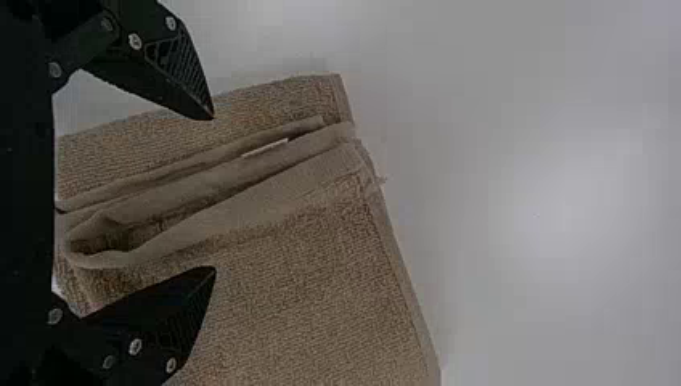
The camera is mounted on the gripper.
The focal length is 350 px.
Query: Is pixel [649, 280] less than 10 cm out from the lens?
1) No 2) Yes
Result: 1)
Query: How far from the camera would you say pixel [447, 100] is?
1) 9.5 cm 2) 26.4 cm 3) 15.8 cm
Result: 2)
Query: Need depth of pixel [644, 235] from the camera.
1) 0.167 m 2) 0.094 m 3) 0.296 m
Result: 3)
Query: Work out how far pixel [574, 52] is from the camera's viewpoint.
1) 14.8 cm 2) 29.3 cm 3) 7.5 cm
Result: 2)
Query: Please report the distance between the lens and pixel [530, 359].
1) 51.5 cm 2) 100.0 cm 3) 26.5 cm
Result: 3)
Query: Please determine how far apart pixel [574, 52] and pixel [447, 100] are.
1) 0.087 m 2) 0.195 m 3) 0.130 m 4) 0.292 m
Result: 3)
